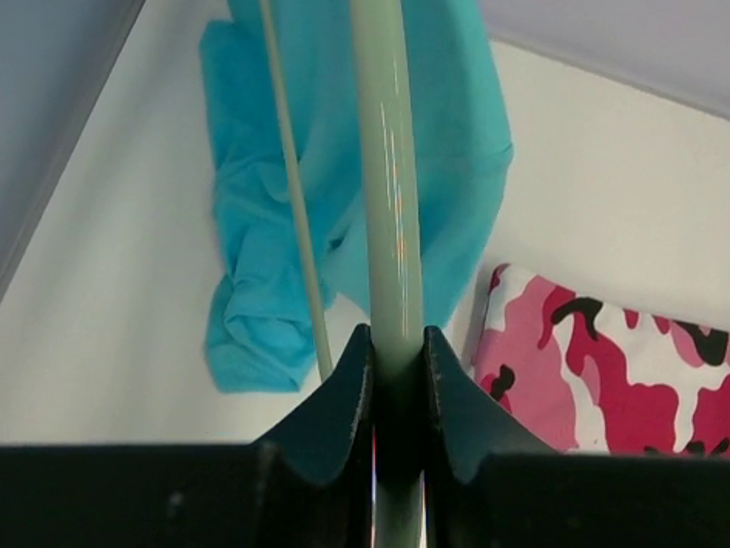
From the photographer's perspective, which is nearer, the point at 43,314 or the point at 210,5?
the point at 43,314

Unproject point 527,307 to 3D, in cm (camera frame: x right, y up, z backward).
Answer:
(15.2, -3.2, -55.8)

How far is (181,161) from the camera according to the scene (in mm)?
594

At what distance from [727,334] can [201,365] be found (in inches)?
20.16

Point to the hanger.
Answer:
(380,121)

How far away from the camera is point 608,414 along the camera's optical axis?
0.551 m

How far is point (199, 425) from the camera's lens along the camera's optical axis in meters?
0.521

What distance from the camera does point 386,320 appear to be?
0.401 feet

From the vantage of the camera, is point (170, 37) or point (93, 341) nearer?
point (93, 341)

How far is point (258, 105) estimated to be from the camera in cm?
58.7

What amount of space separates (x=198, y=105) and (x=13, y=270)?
0.227 m

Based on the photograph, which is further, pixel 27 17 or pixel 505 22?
pixel 505 22

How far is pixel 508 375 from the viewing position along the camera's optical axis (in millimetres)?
539

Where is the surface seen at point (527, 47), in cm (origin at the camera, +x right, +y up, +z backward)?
(19.5, 27.3, -71.0)

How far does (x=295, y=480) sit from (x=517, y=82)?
717mm

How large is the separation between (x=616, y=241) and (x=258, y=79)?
412 millimetres

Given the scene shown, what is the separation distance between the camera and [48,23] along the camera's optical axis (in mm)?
531

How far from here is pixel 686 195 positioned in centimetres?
68.1
